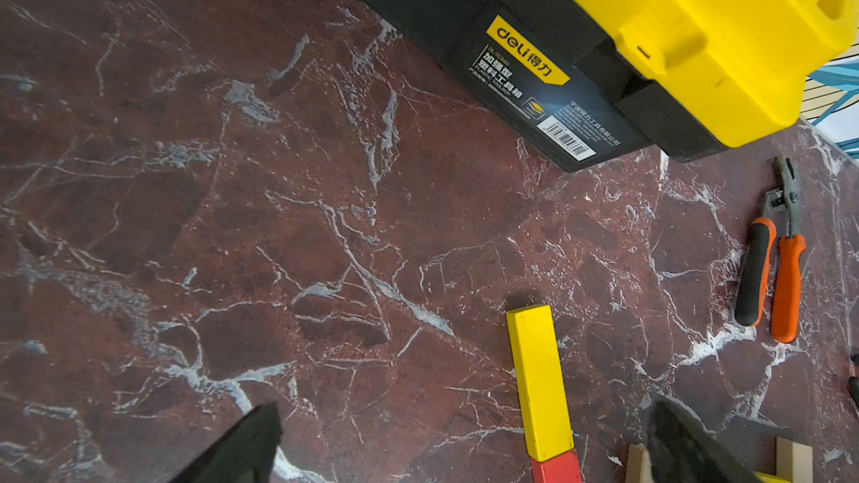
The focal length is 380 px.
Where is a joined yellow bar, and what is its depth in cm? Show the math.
Pixel: (543, 404)
Edge pixels: (518, 387), (562, 379)
Size in the image = sqrt((562 - 518)^2 + (387 - 379)^2) = 45 px
Actual size: about 3.2 cm
Distance from the camera = focal length * actual size / size in the image = 380 * 3.2 / 45 = 27.0 cm
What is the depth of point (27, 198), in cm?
18.4
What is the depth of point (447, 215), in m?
0.268
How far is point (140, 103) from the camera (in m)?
0.209
